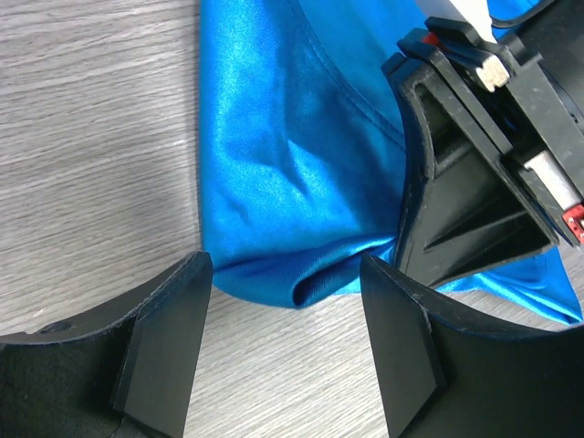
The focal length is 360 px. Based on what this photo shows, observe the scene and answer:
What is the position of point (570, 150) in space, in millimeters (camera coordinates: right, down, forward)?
(94, -24, 120)

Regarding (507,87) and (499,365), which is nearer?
(499,365)

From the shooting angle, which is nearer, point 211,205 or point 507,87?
point 507,87

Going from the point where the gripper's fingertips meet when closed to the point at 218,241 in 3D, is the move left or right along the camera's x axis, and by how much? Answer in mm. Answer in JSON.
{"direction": "left", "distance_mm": 32}

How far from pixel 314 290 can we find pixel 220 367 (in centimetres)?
6.1

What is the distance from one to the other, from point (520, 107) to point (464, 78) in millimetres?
20

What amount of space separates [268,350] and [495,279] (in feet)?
0.47

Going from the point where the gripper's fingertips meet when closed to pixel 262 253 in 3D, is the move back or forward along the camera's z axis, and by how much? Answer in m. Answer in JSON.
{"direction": "forward", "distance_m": 0.027}

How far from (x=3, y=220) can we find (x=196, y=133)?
0.281ft

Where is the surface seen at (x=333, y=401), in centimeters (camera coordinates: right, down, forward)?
(2.3, 10.3, 20.3)

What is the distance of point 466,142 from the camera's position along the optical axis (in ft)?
0.46

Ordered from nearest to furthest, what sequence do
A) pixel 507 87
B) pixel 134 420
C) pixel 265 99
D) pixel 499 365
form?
1. pixel 499 365
2. pixel 134 420
3. pixel 507 87
4. pixel 265 99

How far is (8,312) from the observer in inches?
5.67

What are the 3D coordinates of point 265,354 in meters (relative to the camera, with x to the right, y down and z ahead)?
(-0.014, 0.069, 0.186)

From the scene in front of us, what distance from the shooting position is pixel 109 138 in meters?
0.15

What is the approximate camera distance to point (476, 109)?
4.90 inches

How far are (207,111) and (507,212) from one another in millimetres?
140

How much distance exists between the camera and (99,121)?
0.15 meters

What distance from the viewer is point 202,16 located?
163 millimetres

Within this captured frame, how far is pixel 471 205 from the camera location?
0.16 metres

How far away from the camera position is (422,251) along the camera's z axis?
0.17m

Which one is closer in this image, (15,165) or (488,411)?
(488,411)

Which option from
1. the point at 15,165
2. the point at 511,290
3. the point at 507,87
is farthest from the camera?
the point at 511,290

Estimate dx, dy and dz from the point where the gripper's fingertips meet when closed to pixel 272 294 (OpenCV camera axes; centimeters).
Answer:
(-0.6, 1.6, 1.7)

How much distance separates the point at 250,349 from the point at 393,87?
140 millimetres

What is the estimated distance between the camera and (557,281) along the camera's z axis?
0.783 feet

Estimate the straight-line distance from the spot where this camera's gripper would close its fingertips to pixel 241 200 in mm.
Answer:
43
